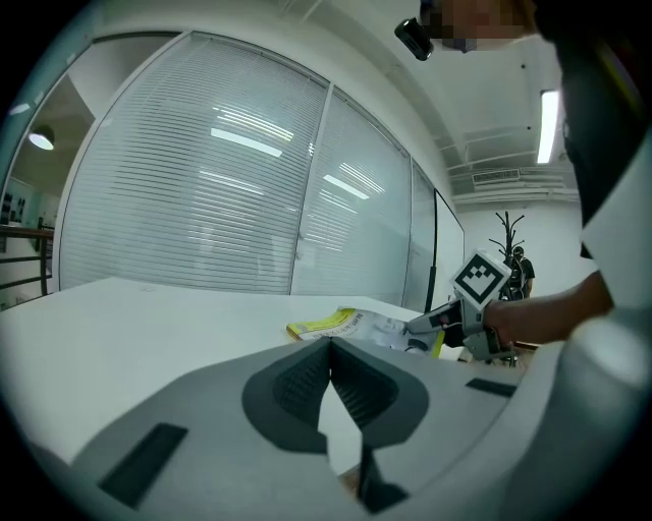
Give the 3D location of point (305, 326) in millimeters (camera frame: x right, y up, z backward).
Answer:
(-49, -150, -329)

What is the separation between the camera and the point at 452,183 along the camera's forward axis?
1.97 meters

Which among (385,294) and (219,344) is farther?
(385,294)

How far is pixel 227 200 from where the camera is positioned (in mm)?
508

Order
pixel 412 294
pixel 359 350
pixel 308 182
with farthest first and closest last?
1. pixel 412 294
2. pixel 308 182
3. pixel 359 350

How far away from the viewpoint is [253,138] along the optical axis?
0.53 metres

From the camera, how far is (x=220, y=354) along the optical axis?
0.20 metres

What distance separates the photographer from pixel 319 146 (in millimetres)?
709

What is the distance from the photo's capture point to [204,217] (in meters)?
0.46

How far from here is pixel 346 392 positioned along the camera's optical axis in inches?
3.24

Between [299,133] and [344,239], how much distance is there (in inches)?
24.14

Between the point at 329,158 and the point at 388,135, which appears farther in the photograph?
the point at 388,135

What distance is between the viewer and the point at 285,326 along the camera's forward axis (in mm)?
355

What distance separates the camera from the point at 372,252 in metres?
0.97

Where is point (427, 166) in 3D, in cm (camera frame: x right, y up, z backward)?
(119.5, 112.0, -147.2)

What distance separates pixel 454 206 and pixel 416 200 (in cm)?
148.2

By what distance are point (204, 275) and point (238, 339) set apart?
0.37 meters

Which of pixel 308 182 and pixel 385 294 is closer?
pixel 308 182

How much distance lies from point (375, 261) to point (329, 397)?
90.8 cm

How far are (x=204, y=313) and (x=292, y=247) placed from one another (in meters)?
0.44

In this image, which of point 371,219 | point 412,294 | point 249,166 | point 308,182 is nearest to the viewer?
point 249,166

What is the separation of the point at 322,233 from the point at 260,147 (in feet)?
1.63

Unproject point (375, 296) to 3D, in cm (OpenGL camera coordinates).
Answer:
(33.5, -25.4, -102.1)
